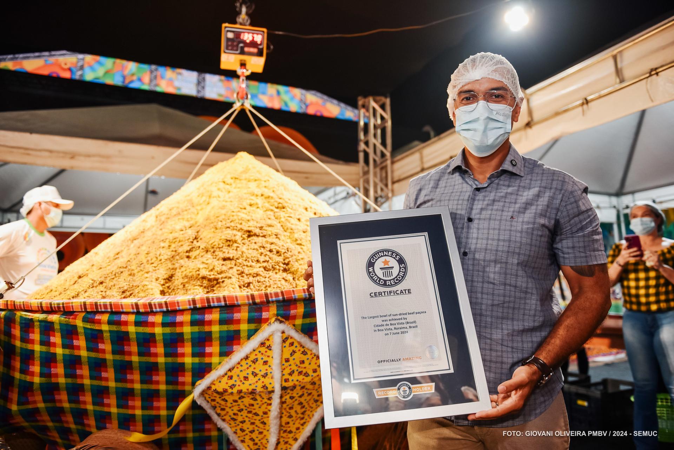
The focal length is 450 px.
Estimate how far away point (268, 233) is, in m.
1.821
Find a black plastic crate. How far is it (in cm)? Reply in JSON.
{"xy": [600, 405], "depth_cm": 275.3}
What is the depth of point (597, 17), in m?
3.235
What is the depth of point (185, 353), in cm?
119.6
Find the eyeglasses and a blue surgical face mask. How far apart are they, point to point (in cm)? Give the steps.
Eyeglasses: pixel (488, 96), depth: about 121.0 cm
Blue surgical face mask: pixel (483, 127), depth: about 120.2 cm
Offset across the image: about 8.7 cm
Depth offset = 121.0 - 120.2 = 0.8 cm
Straight-line distance = sqrt(offset across the image^2 + depth offset^2) = sqrt(8.7^2 + 0.8^2) = 8.7 cm
